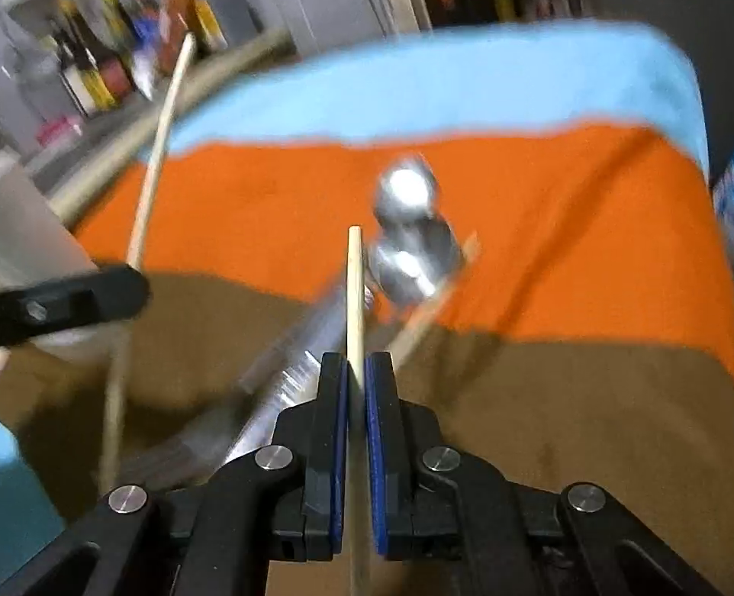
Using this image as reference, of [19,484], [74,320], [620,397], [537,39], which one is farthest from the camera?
[537,39]

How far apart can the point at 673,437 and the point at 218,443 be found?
0.572 feet

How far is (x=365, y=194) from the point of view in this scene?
0.287 m

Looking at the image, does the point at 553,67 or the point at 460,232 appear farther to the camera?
the point at 553,67

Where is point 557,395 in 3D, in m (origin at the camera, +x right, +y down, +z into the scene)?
(0.069, 0.037, 0.160)

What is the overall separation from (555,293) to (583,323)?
0.067 ft

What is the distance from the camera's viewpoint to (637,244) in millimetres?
194

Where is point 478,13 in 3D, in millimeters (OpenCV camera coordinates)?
(372, -909, 1289)

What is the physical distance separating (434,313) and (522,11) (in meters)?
1.829

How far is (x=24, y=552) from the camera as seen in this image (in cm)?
15.4

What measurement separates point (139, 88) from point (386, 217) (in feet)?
2.578

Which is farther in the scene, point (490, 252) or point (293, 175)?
point (293, 175)

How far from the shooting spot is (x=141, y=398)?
0.710 ft

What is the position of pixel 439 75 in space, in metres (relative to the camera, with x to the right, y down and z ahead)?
(0.062, -0.181, 0.351)

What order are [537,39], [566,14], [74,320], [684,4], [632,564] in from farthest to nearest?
1. [566,14]
2. [684,4]
3. [537,39]
4. [74,320]
5. [632,564]

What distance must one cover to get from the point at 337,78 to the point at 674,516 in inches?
16.54

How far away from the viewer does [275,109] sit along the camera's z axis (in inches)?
16.07

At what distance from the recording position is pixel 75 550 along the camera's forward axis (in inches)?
2.05

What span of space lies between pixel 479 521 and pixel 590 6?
133.8cm

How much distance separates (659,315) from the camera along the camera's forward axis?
0.548ft

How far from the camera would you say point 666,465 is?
0.127m

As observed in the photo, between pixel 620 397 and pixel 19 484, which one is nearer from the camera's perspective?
pixel 620 397

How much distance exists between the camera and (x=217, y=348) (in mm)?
228
